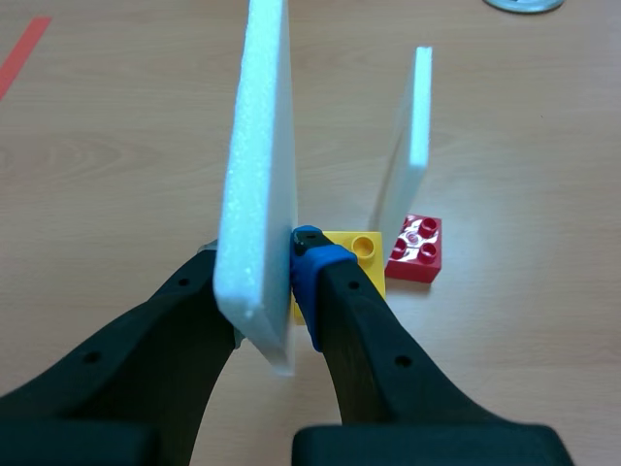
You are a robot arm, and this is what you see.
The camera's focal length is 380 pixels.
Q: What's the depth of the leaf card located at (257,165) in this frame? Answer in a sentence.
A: Seen from the camera, the leaf card located at (257,165) lies at a depth of 7.2 centimetres.
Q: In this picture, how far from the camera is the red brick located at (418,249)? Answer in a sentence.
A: The distance between the lens and the red brick located at (418,249) is 21.0 centimetres.
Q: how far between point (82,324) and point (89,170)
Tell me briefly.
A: The distance from point (82,324) to point (89,170) is 12.2 centimetres.
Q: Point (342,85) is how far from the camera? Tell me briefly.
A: Looking through the camera, point (342,85) is about 32.1 centimetres away.
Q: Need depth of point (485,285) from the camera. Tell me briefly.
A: Point (485,285) has a depth from the camera of 22.5 centimetres.
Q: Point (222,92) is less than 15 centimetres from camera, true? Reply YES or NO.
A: NO
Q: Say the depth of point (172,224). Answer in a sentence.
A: The distance between the camera and point (172,224) comes out to 25.3 centimetres.
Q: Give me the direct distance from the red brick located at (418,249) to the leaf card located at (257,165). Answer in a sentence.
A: The Euclidean distance from the red brick located at (418,249) to the leaf card located at (257,165) measures 15.5 centimetres.
